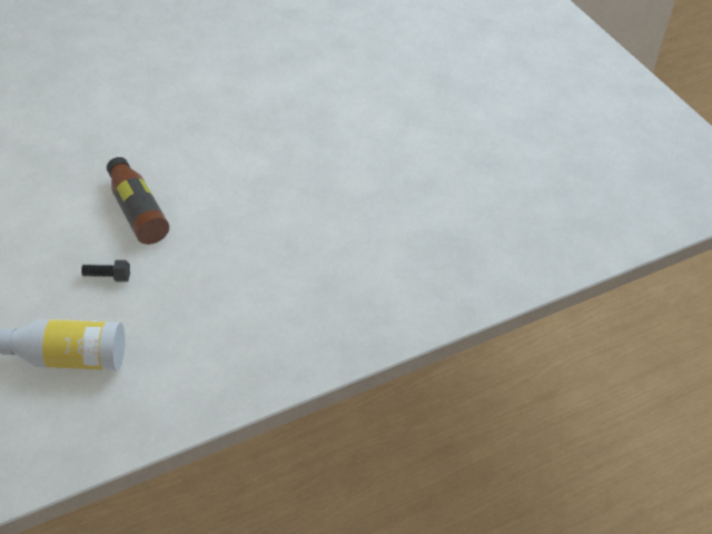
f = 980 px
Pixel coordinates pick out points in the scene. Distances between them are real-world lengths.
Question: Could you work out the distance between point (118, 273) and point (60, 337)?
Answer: Approximately 13.4 centimetres.

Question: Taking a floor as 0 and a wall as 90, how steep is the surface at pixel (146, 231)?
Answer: Approximately 90°.

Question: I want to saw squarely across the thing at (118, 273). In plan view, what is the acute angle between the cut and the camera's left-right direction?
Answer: Approximately 89°.

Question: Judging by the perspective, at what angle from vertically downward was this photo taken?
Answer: Approximately 42°.

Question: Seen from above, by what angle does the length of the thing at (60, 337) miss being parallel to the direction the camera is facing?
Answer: Approximately 90°.

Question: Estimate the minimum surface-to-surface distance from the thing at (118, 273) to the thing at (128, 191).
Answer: Approximately 3.5 centimetres.

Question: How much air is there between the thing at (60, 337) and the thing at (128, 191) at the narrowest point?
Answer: Approximately 14.7 centimetres.

